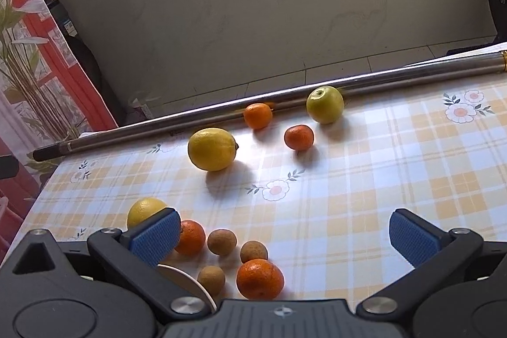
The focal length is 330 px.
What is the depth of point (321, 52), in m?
1.474
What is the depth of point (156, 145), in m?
0.511
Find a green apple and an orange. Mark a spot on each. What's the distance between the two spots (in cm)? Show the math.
Green apple: pixel (325, 101), depth ≈ 39.9 cm
Orange: pixel (259, 279), depth ≈ 24.4 cm
Offset across the image ≈ 17.1 cm
Depth offset = 39.9 - 24.4 = 15.5 cm
Straight-line distance = √(offset across the image² + depth offset²) = √(17.1² + 15.5²) = 23.1 cm
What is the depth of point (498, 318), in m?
0.045
